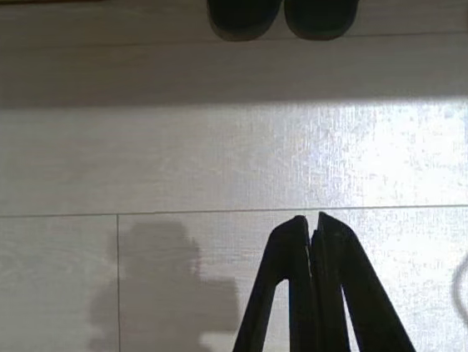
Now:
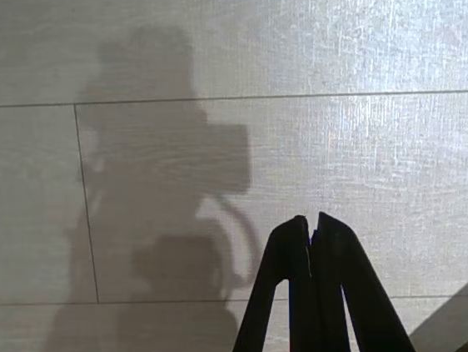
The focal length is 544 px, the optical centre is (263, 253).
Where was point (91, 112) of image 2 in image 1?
[130, 220]
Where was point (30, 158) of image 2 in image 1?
[76, 257]
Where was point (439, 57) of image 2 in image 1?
[408, 180]
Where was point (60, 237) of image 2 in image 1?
[93, 324]
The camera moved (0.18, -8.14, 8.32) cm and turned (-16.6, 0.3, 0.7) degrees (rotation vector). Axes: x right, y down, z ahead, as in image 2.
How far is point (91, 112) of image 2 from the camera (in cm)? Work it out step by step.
Same point in image 1: (130, 220)
Lens distortion: small
With the camera's turn undone = (130, 220) rotated by (16.6, -0.3, -0.7) degrees = (117, 56)
Disparity in y = 56 − 112 = -56 px
Pixels from centre = 56 − 253 = -197 px
Depth = (focal length × move down − pixels from centre × move ahead) / disparity = (544 × (-8.14) − (-197) × 8.32) / (-56) = (-4428.16 − (-1639.04)) / (-56) = -2789.12 / (-56) = 49.8 cm
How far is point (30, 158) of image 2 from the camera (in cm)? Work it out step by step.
Same point in image 1: (76, 257)
Lens distortion: small
With the camera's turn undone = (76, 257) rotated by (16.6, -0.3, -0.7) degrees = (64, 97)
Disparity in y = 97 − 158 = -61 px
Pixels from centre = 97 − 253 = -156 px
Depth = (focal length × move down − pixels from centre × move ahead) / disparity = (544 × (-8.14) − (-156) × 8.32) / (-61) = (-4428.16 − (-1297.92)) / (-61) = -3130.24 / (-61) = 51.3 cm
